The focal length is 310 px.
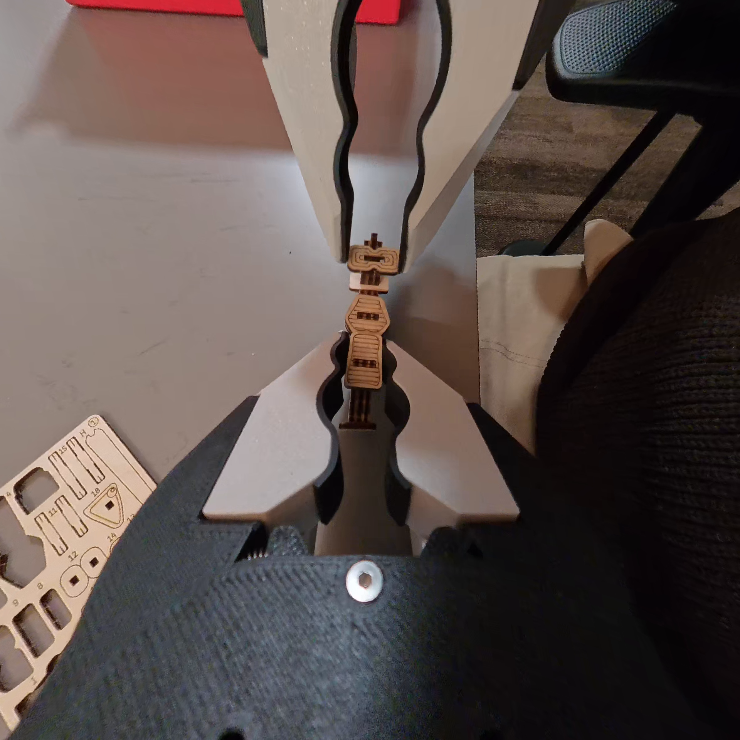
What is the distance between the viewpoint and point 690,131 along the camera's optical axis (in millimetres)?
1212

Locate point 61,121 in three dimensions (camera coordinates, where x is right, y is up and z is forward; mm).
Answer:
(-215, 173, 216)

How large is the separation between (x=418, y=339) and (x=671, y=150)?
170.6 cm

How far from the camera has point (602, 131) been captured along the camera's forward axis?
120.0 centimetres

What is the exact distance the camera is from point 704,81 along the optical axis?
0.611ft

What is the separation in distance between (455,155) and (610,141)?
162.6 centimetres

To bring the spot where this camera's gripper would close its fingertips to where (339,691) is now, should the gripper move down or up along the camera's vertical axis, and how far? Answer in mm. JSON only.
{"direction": "down", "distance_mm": 56}

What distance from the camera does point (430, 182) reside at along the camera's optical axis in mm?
100

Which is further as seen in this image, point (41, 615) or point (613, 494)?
point (613, 494)

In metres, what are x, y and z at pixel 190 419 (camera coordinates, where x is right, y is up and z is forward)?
(-0.092, -0.025, 0.159)

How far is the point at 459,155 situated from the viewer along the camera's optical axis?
0.094 m

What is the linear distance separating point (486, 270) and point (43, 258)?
1.051 feet

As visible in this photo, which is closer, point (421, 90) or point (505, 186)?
point (421, 90)

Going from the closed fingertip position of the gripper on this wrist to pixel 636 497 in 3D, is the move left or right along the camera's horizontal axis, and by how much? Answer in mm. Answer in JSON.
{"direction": "right", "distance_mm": 134}

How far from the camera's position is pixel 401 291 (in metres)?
0.181

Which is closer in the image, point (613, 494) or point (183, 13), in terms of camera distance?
point (613, 494)

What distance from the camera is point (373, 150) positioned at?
0.212m

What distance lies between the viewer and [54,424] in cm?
15.7

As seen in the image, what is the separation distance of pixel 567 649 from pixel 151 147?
30.8 cm

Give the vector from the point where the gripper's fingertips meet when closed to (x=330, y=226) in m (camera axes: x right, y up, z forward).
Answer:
(-0.015, 0.040, -0.035)

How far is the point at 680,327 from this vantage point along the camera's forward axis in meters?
0.149

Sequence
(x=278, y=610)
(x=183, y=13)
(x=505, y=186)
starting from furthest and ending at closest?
1. (x=505, y=186)
2. (x=183, y=13)
3. (x=278, y=610)

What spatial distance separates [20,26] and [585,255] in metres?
0.491

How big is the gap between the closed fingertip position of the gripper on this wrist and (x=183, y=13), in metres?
0.328

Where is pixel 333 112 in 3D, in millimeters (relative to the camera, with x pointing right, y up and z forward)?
(-11, 76, 91)

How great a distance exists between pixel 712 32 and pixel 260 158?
11.49 inches

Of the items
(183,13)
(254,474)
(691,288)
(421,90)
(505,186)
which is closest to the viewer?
(254,474)
